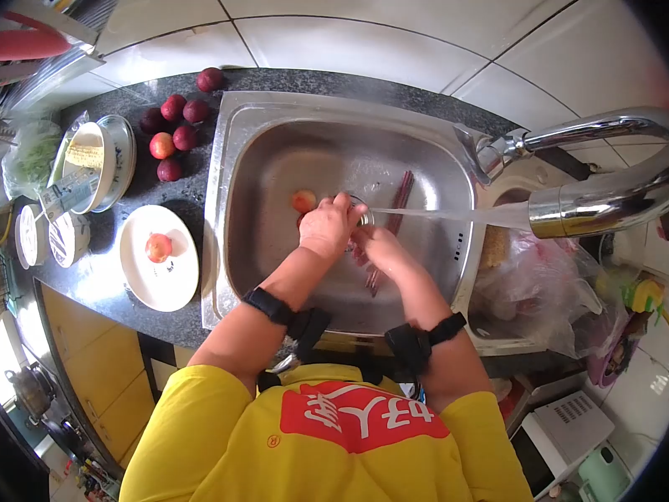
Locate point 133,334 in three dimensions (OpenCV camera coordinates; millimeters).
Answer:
(-1072, 459, 1024)

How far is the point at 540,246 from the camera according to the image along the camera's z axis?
0.39m

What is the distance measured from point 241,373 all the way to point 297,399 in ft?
0.27

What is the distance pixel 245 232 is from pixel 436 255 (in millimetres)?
366

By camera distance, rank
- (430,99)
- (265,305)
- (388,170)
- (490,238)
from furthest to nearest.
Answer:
1. (388,170)
2. (490,238)
3. (430,99)
4. (265,305)

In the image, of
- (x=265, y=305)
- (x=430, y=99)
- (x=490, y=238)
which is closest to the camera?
(x=265, y=305)

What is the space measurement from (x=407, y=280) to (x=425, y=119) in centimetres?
24.3

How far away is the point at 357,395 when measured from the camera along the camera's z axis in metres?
0.27

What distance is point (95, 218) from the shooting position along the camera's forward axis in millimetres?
362

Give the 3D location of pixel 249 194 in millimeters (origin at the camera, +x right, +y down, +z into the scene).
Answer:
(-149, -101, 432)

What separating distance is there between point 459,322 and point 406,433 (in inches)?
6.73

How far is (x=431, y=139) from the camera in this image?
1.131ft

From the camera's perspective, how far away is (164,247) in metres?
0.33

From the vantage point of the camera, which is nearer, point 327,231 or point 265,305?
point 265,305

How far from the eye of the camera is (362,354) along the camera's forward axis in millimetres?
427

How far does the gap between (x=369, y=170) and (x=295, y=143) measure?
0.15 meters

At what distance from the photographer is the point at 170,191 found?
35.1 cm

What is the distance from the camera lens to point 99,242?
1.217 feet

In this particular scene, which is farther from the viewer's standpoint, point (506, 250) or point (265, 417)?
point (506, 250)

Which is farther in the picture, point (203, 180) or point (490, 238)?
point (490, 238)

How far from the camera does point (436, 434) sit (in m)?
0.19

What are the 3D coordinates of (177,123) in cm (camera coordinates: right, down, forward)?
(-24.2, -20.1, 31.2)

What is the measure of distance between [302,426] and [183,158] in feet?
1.31
